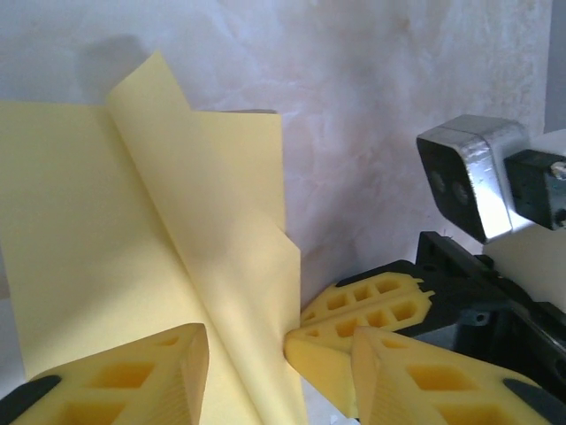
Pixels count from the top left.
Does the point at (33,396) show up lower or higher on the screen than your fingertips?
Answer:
lower
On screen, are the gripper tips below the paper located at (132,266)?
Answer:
yes
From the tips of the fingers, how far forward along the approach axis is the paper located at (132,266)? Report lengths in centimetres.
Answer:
roughly 2.2 centimetres
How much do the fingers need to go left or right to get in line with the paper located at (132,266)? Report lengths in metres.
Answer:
left 0.047 metres
